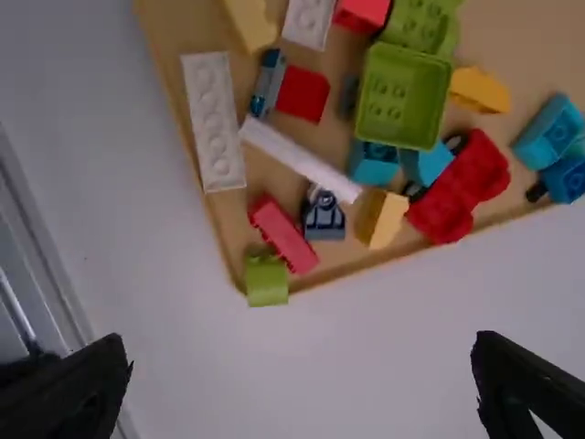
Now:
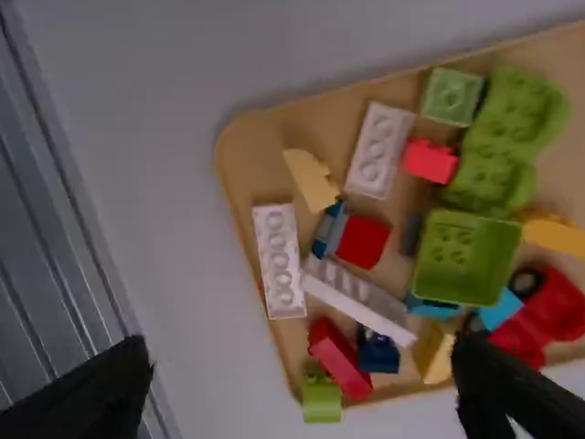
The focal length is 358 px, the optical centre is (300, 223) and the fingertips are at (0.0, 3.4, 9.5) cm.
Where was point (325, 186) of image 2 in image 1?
[262, 21]
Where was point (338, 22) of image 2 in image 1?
out of view
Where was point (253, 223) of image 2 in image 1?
[183, 75]
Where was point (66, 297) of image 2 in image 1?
out of view
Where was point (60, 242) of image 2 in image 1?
out of view
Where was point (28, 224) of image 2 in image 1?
out of view
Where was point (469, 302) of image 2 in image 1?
[409, 144]
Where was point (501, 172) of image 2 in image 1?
[430, 21]
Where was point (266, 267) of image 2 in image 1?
[199, 130]
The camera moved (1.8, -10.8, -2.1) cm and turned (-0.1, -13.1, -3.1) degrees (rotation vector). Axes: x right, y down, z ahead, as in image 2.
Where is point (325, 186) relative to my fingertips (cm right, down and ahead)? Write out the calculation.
In image 1: (262, 21)
Lens distortion: small
Without the rotation = (262, 21) rotated by (0.1, 13.1, 3.1) degrees = (355, 20)
Shift in y = 20 - 186 = -166 px
Pixels from centre = 20 - 223 = -203 px
Depth = (focal length × move down - pixels from centre × move ahead) / shift = (358 × (-10.8) - (-203) × (-2.1)) / (-166) = (-3866.4 - 426.3) / (-166) = -4292.7 / (-166) = 25.9 cm
Right of the camera = (x - centre x) × depth / focal length = (325 - 300) × 25.9 / 358 = 1.8 cm
Down from the camera = (y - centre y) × depth / focal length = (186 - 223) × 25.9 / 358 = -2.7 cm
From the fingertips = (right, down, depth) - fingertips = (1.8, -2.7, 25.9) - (0.0, 3.4, 9.5) = (1.8, -6.1, 16.4) cm
Would closing now pinch that exact spot? no
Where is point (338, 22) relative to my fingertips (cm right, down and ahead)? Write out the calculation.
In image 1: out of view, so can't triangulate
Depth ≈ 26.0 cm
Right of the camera = (x - centre x) × depth / focal length = (338 - 300) × 26.0 / 358 = 2.8 cm
Down from the camera = (y - centre y) × depth / focal length = (22 - 223) × 26.0 / 358 = -14.6 cm
From the fingertips = (right, down, depth) - fingertips = (2.8, -14.6, 26.0) - (0.0, 3.4, 9.5) = (2.8, -18.0, 16.5) cm
Would closing now pinch that exact spot? no
